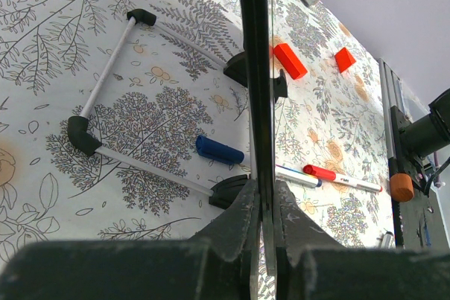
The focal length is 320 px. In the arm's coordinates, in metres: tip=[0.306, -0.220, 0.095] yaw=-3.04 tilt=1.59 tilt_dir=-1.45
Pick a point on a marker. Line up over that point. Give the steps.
Marker: at (322, 173)
Spot straight below the gripper: (178, 250)
Gap right in the image ≈ 0.138 m
Gap up in the image ≈ 0.121 m
Image right, in the arm's axes = (cos(yaw), sin(yaw)) = (cos(-3.04), sin(-3.04)) = (-0.995, -0.101)
Image up, in the arm's axes = (-sin(yaw), cos(yaw)) = (0.101, -0.995)
Move = gap right × image right + gap up × image up = 0.138 × (-0.995, -0.101) + 0.121 × (0.101, -0.995) = (-0.125, -0.134) m
Target = tip + move = (0.306, -0.220) + (-0.125, -0.134) = (0.181, -0.354) m
Length of the move = √((-0.125)² + (-0.134)²) = 0.183 m
Lined up already (within 0.02 m)? 0.183 ≥ 0.02, so no
